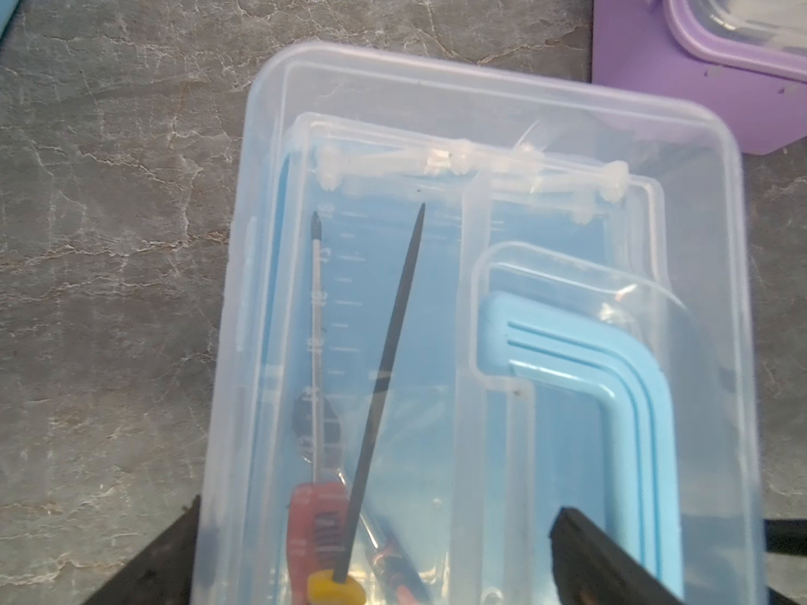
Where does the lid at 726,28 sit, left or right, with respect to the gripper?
Right for the lid at 726,28.

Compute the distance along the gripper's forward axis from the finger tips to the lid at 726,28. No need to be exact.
Still 15 centimetres.

